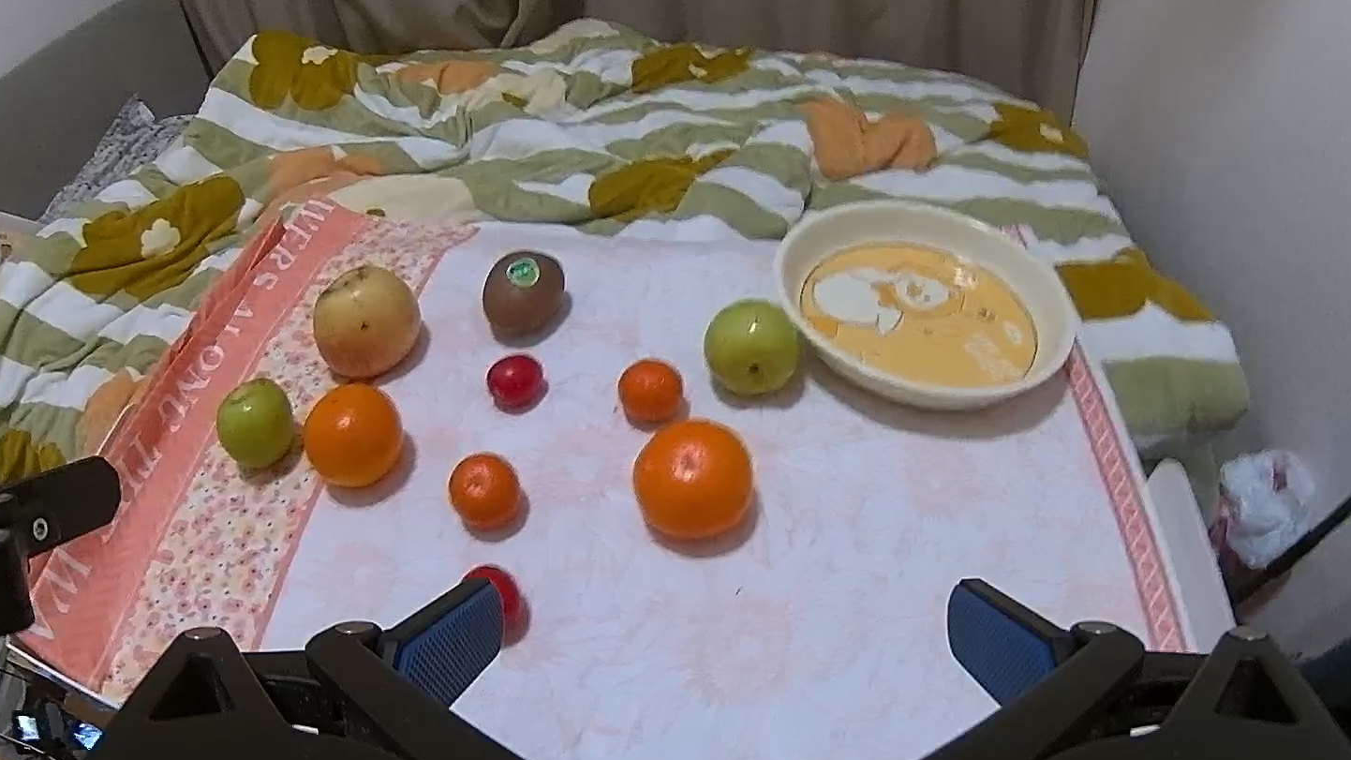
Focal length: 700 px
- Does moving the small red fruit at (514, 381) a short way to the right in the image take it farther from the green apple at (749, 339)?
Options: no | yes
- no
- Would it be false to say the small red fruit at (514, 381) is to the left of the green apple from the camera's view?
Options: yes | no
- no
